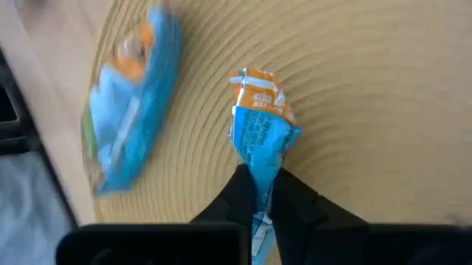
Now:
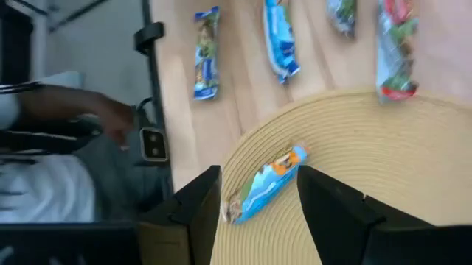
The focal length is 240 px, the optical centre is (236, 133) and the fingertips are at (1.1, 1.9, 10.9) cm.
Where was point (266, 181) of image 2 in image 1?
[113, 101]
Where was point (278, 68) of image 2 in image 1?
out of view
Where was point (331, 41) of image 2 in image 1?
out of view
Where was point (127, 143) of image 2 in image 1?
out of view
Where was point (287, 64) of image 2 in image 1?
out of view
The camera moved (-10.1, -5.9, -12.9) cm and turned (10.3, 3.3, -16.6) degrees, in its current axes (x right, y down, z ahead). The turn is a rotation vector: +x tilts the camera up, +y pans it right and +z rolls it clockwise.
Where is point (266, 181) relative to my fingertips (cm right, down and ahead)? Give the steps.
In image 1: (113, 101)
Lens distortion: small
Without the rotation = (113, 101) rotated by (-10.3, -3.3, 16.6) degrees = (106, 107)
Disparity in x = 106 - 266 = -160 px
Pixels from centre = 106 - 236 = -130 px
Depth = (focal length · move right - pixels from centre · move ahead) / disparity = (240 · (-10.1) - (-130) · (-12.9)) / (-160) = (-2424 - 1677) / (-160) = -4101 / (-160) = 25.6 cm
Right of the camera = (x - centre x) · depth / focal length = (266 - 236) · 25.6 / 240 = 3.2 cm
Down from the camera = (y - centre y) · depth / focal length = (181 - 133) · 25.6 / 240 = 5.1 cm
From the fingertips = (right, down, depth) - fingertips = (3.2, 5.1, 25.6) - (1.1, 1.9, 10.9) = (2.1, 3.2, 14.7) cm
Between the fingers? no
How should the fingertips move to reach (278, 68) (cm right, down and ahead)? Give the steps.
In image 1: out of view, so can't triangulate
Depth by eye ≈ 28.2 cm
Right of the camera = (x - centre x) · depth / focal length = (278 - 236) · 28.2 / 240 = 4.9 cm
Down from the camera = (y - centre y) · depth / focal length = (68 - 133) · 28.2 / 240 = -7.6 cm
From the fingertips = (right, down, depth) - fingertips = (4.9, -7.6, 28.2) - (1.1, 1.9, 10.9) = (3.8, -9.5, 17.3) cm
Between the fingers? no
